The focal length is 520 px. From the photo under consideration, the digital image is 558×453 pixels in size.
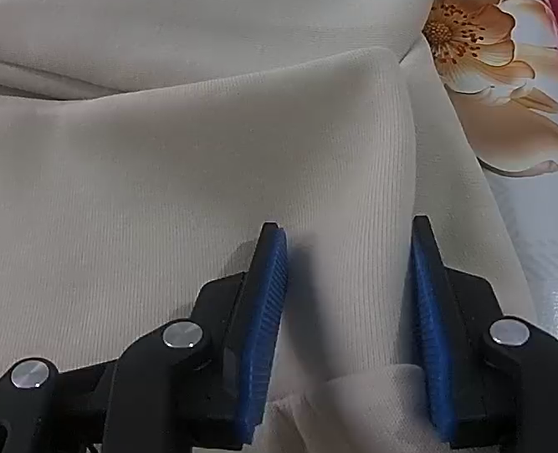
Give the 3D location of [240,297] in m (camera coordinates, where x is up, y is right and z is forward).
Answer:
(-0.014, -0.007, 0.097)

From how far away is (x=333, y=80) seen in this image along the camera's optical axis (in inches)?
5.09

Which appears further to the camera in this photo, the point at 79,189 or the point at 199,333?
the point at 79,189

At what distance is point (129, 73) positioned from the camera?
14.1 cm

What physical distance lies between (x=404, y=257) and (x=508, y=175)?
5.4 centimetres

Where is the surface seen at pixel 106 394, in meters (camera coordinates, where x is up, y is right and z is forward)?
(-0.029, -0.028, 0.079)

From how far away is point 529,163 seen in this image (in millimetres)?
143

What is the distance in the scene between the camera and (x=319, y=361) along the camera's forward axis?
4.47 inches

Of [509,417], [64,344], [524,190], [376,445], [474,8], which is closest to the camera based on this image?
[509,417]

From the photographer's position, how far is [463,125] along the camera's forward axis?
14.9cm

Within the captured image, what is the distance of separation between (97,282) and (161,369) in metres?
0.056

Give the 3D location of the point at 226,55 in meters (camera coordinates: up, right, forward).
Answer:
(0.049, -0.016, 0.144)

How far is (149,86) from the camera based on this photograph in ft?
0.467

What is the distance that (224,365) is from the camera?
0.082m

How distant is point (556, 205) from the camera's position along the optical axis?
13.8cm

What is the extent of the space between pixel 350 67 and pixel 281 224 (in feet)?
0.147

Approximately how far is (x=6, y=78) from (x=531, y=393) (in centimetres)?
16.2

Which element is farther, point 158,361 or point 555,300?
point 555,300

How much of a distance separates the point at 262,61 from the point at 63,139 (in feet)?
0.206

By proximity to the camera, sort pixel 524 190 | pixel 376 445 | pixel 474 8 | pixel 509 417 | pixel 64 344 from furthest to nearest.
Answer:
pixel 474 8, pixel 524 190, pixel 64 344, pixel 376 445, pixel 509 417

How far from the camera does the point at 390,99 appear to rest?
0.126m

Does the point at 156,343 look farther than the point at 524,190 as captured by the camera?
No
